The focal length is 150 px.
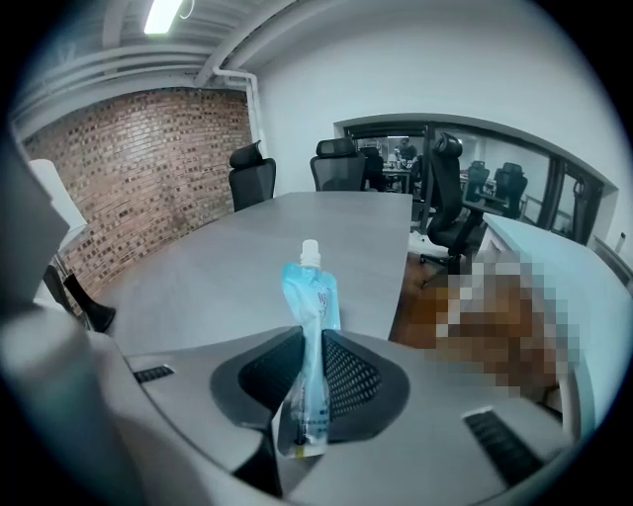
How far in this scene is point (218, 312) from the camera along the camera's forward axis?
18.1 centimetres

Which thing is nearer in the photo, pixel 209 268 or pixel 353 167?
pixel 209 268

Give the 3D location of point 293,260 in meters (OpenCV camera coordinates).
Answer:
(-0.039, 0.016, 0.272)

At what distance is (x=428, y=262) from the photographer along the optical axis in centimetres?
127.0

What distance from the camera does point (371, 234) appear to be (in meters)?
0.322

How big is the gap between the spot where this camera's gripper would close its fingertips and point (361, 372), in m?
0.053

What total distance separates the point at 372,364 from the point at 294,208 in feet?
2.007

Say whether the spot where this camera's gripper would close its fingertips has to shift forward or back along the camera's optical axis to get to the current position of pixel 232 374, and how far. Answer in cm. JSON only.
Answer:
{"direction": "back", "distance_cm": 5.2}

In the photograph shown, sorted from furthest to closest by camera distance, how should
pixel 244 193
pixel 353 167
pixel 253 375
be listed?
1. pixel 353 167
2. pixel 244 193
3. pixel 253 375

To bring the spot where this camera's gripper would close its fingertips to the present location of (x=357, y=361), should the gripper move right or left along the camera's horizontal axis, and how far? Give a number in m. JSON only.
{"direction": "right", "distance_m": 0.030}

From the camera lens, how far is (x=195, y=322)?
166 mm

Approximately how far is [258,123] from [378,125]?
139.6 centimetres

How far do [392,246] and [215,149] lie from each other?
2.287 m

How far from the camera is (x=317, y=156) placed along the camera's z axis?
50.16 inches

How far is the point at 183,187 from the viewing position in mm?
1316

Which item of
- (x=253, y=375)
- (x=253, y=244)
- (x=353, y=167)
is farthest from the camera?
(x=353, y=167)

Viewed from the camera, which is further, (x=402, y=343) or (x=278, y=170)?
(x=278, y=170)

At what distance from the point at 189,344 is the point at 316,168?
150.7 centimetres

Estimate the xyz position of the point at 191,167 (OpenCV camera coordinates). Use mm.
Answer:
(-1455, -994, 1325)

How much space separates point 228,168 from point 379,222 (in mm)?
2177

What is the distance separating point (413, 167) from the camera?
4.362 feet

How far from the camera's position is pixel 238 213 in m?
0.688

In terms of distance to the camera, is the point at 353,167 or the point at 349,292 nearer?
the point at 349,292

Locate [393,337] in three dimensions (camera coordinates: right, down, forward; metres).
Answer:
(0.475, 0.522, 0.772)

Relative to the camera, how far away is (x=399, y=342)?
73.5cm

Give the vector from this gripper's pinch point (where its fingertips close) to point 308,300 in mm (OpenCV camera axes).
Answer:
(2, -13, 10)

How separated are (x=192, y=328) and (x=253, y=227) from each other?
36.1 centimetres
